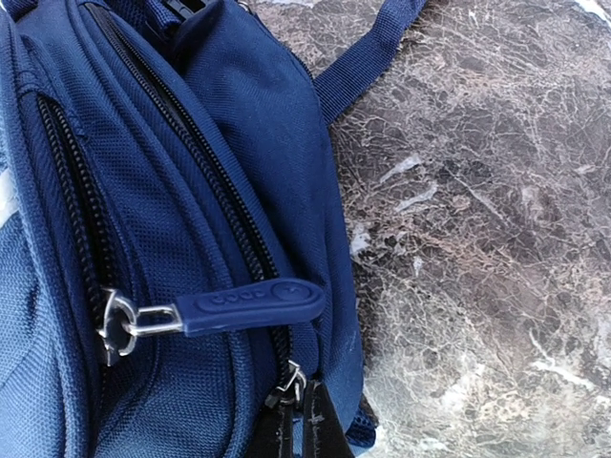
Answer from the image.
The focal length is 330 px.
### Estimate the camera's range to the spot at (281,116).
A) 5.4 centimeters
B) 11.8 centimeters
B)

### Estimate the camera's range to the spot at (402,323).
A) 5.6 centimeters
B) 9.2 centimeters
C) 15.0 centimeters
C)

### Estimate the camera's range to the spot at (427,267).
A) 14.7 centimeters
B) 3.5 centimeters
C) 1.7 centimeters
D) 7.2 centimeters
A)

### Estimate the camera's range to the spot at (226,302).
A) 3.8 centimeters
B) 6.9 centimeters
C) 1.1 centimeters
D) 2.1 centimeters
B)

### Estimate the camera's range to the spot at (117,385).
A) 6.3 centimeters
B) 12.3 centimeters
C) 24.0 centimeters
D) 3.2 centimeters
A)

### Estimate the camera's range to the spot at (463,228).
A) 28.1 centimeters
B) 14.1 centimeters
B)

